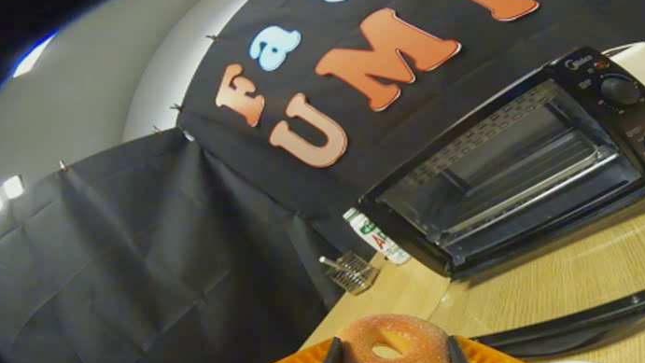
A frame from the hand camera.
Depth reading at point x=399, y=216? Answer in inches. The camera is 14.6 in from point x=399, y=216.
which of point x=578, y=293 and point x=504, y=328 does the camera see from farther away My answer is point x=504, y=328.
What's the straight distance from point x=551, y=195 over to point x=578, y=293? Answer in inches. Just about 5.6 in.
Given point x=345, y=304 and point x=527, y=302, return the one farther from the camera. Farther: point x=345, y=304
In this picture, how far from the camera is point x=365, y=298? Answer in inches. The depth is 25.3 in.
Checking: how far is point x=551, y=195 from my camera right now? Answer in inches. Looks like 10.5 in.
